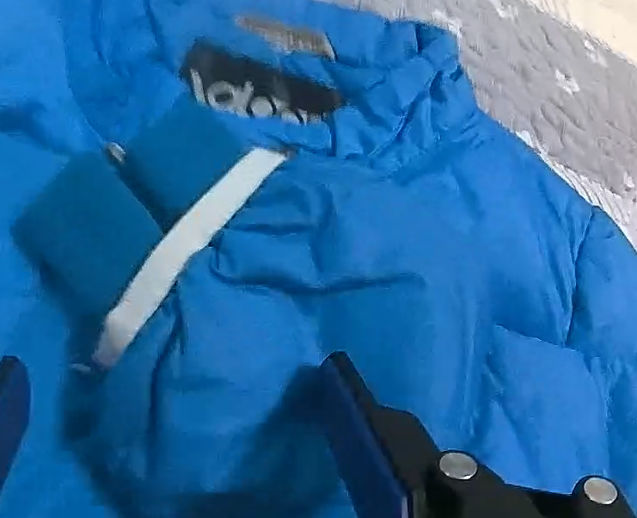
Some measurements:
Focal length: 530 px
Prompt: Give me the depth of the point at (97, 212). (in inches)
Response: It's roughly 5.2 in from the lens.

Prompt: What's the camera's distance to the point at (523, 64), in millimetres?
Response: Its depth is about 287 mm.

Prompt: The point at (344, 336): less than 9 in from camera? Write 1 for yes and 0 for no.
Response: 1

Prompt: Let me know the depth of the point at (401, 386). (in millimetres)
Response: That's 133 mm.

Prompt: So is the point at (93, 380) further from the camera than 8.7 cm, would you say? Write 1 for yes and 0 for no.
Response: 1

